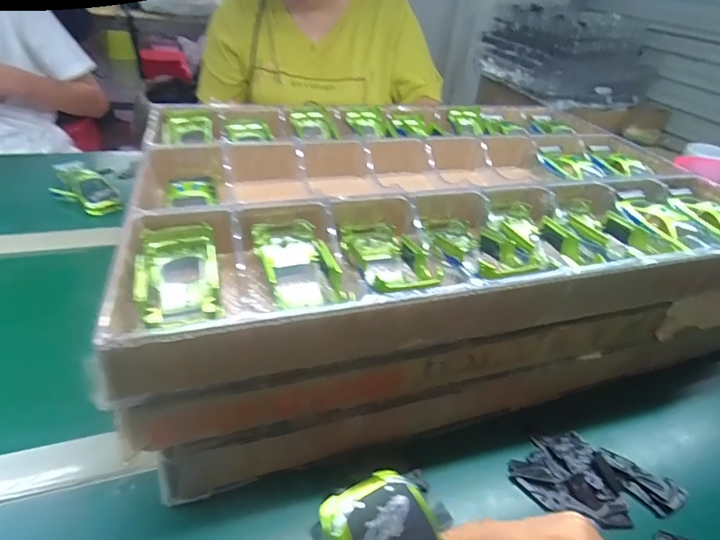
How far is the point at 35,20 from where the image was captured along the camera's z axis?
3.071ft

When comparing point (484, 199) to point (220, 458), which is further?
point (484, 199)

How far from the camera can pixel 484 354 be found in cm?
35.8

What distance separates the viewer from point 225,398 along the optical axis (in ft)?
0.977

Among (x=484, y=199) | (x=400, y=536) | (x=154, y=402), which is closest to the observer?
(x=400, y=536)

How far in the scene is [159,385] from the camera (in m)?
0.278

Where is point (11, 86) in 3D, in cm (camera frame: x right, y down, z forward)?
(-69.3, -36.6, 90.2)

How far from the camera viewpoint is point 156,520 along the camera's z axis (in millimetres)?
319

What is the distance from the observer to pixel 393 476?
0.233 metres

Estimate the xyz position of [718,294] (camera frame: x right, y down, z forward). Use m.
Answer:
(0.349, 0.024, 0.407)

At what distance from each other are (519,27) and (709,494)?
134.9 cm

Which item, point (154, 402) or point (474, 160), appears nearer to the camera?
point (154, 402)

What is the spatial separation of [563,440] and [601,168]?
0.379 metres

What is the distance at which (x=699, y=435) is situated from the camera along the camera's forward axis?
51.6 cm

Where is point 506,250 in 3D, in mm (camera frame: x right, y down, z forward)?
(131, -17, 380)

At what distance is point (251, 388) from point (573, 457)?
28.2 cm

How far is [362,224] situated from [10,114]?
3.252ft

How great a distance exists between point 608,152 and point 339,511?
604mm

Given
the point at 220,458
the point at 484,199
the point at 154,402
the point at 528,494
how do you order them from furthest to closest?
1. the point at 484,199
2. the point at 528,494
3. the point at 220,458
4. the point at 154,402

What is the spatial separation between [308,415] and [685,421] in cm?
49.0

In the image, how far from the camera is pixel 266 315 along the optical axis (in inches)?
10.96

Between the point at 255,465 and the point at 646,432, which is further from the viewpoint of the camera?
the point at 646,432

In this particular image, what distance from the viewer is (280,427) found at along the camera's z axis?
31.9 centimetres
